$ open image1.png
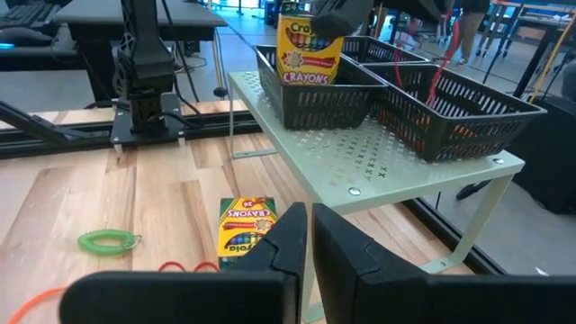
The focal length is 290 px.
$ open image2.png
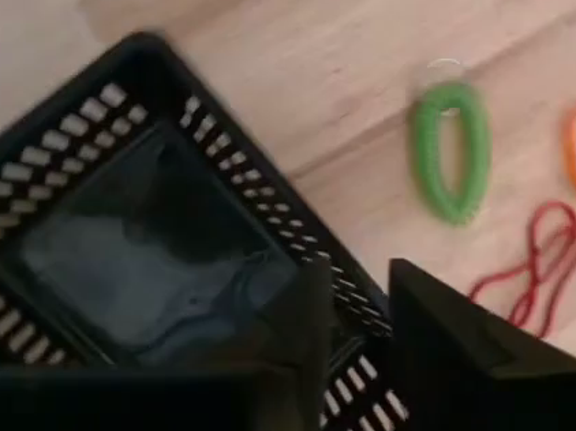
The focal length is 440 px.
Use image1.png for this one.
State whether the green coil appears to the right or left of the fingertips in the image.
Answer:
Left.
